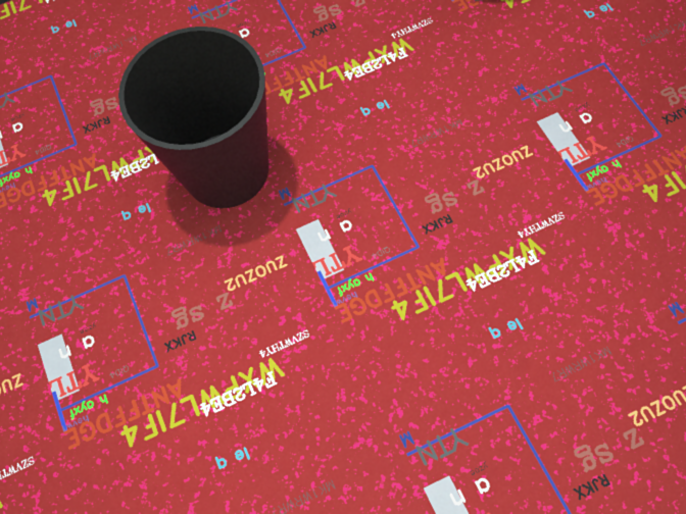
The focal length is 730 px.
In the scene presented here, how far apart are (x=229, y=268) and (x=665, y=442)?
0.873 ft

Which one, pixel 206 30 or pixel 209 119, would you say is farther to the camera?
pixel 209 119

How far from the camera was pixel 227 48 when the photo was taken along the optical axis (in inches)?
16.38

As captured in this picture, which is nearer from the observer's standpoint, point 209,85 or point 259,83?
point 259,83

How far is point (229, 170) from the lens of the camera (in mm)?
416

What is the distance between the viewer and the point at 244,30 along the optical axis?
1.719 feet

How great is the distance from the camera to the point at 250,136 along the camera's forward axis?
0.400 m

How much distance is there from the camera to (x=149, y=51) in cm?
40.8

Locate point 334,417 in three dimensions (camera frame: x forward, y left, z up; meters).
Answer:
(0.411, 0.005, -0.091)

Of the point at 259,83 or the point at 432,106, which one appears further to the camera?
the point at 432,106

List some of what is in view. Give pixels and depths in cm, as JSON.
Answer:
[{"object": "cup", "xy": [200, 106], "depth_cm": 45.9}]

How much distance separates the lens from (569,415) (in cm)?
40.4

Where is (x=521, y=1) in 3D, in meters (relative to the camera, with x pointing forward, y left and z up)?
(0.518, -0.126, 0.181)

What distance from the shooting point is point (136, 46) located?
525 mm

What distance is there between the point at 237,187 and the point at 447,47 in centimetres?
18.3

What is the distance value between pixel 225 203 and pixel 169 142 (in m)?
0.051

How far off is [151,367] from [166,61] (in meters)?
0.180

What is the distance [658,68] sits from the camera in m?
0.489
